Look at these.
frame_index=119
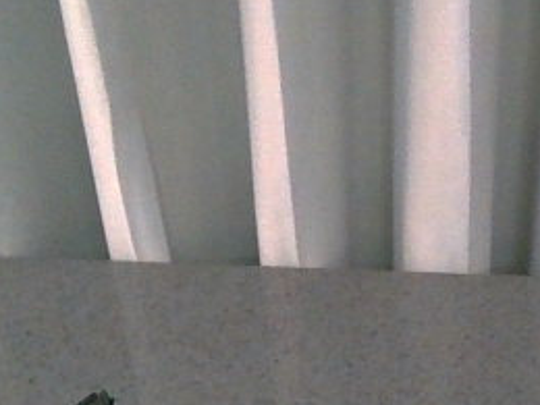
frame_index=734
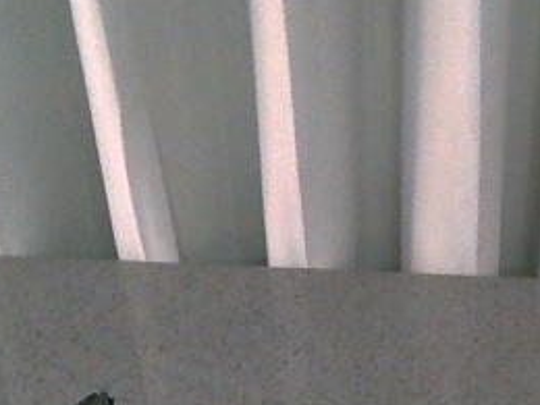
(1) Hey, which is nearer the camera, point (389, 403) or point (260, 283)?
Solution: point (389, 403)
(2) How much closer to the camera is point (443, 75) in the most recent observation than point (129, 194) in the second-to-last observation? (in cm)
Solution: 9.2
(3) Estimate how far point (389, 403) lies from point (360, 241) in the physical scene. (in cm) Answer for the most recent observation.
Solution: 20.0
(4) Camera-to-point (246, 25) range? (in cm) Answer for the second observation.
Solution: 61.0
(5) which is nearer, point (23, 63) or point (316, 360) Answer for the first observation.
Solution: point (316, 360)
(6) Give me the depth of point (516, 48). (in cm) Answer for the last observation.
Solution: 57.9
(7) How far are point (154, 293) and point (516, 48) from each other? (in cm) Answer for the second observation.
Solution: 32.7
